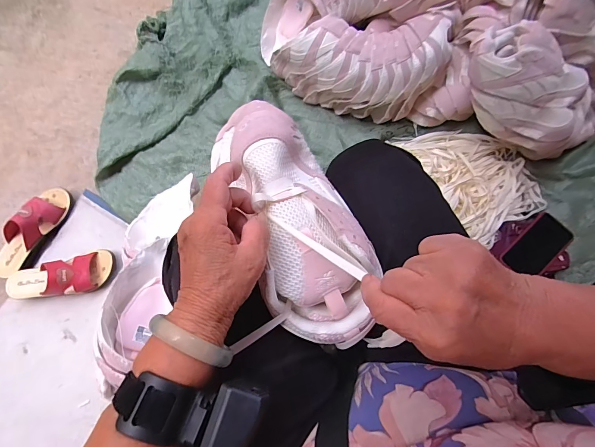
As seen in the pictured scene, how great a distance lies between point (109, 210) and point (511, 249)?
3.025ft

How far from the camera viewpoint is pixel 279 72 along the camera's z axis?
828 millimetres

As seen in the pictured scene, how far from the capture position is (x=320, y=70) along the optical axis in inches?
29.15

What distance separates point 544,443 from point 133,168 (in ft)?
2.874

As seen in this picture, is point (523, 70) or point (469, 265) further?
point (523, 70)

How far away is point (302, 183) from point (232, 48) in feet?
2.333

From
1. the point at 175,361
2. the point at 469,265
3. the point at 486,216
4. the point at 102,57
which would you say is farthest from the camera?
the point at 102,57

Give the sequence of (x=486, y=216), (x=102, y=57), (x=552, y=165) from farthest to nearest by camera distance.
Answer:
(x=102, y=57)
(x=552, y=165)
(x=486, y=216)

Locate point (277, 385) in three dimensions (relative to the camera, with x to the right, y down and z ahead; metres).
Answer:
(-0.019, 0.148, 0.309)

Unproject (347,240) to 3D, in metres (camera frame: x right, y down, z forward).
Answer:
(0.043, 0.015, 0.293)

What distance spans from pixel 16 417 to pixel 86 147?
2.058 ft

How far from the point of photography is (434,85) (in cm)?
75.2

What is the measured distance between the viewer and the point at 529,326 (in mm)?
197

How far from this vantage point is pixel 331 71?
2.400ft

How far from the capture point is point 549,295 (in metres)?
0.204

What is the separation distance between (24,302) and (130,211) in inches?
12.00

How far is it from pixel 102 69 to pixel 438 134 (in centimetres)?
88.4

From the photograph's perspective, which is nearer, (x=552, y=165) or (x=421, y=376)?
(x=421, y=376)

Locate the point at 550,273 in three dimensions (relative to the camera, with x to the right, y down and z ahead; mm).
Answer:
(551, 109, 733)

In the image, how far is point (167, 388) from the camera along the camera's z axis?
0.718ft

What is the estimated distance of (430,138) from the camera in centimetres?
79.8

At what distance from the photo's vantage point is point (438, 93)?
74.1 cm

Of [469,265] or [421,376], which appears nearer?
[469,265]
